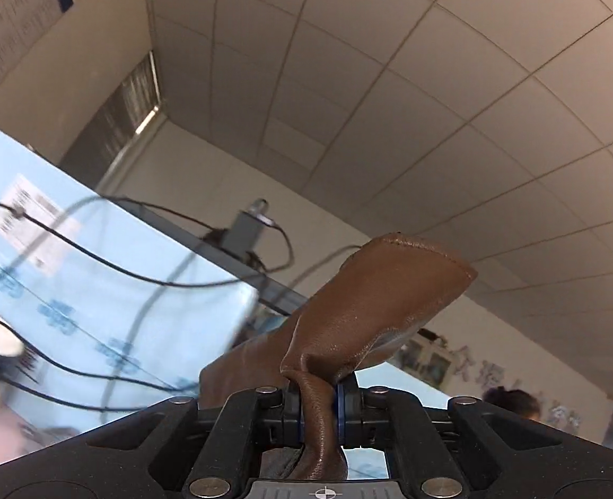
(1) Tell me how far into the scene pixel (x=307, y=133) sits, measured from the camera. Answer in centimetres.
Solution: 316.0 centimetres from the camera.
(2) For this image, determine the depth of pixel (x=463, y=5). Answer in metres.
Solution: Roughly 1.464 metres from the viewpoint.
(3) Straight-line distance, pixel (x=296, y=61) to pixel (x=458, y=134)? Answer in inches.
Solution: Best guess: 45.3 inches.
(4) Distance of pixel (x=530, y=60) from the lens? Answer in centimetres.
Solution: Roughly 151.7 centimetres.
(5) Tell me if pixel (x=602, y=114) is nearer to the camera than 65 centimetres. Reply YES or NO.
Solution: NO.
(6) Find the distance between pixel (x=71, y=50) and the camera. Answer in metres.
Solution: Its depth is about 1.997 metres.
